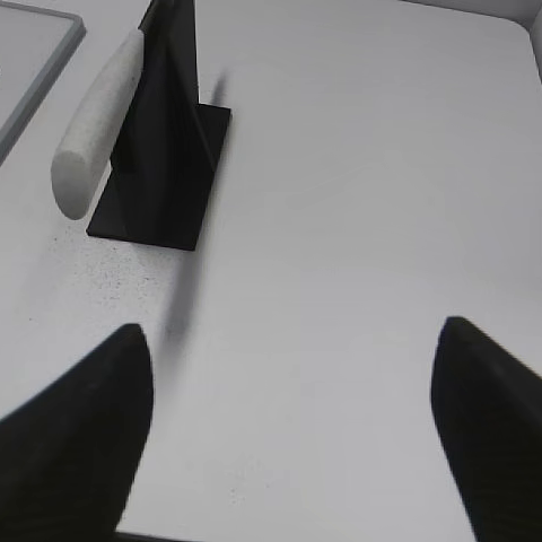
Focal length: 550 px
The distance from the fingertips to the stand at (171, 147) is 31.2 cm.
